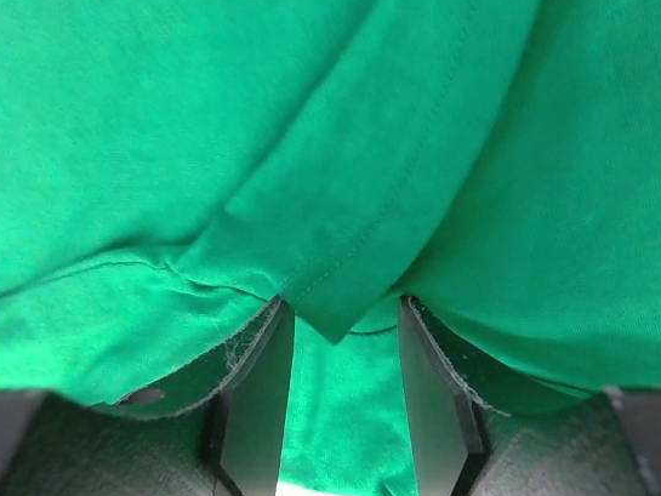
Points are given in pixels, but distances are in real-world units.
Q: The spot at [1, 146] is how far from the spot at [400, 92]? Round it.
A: 0.16 metres
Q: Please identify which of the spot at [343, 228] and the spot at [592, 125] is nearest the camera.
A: The spot at [592, 125]
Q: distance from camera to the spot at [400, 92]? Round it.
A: 0.13 metres
